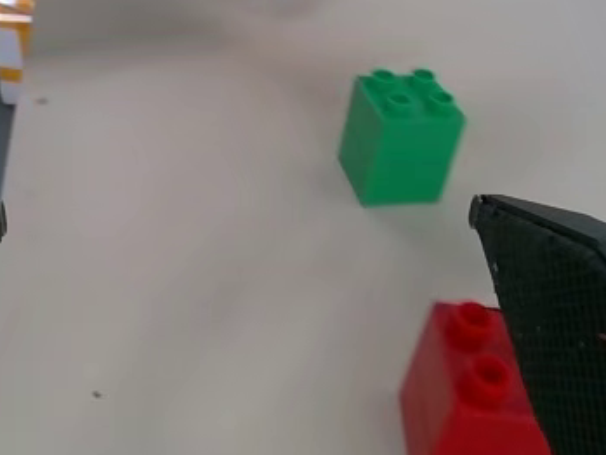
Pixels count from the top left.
A grasp on the green cube requires a jaw opening of about 4.2 cm.
distance from the green cube located at (403, 127) to the red plastic studded block located at (469, 382) is roughly 11.6 cm
The z-distance from the camera to the green cube is 24.5 cm.
